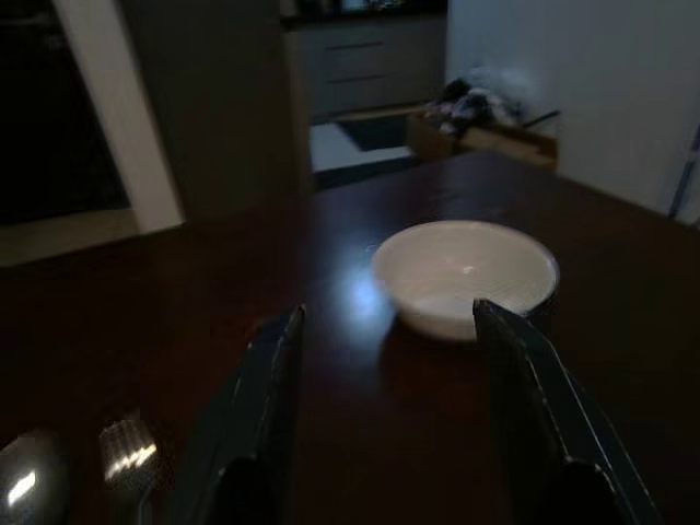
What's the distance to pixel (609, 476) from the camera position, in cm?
6.4 cm

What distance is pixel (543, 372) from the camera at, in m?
0.079 m

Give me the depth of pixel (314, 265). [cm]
49.3 cm

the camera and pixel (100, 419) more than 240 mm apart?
yep

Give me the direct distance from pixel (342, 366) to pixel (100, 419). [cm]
18.3 cm

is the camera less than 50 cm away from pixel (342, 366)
yep

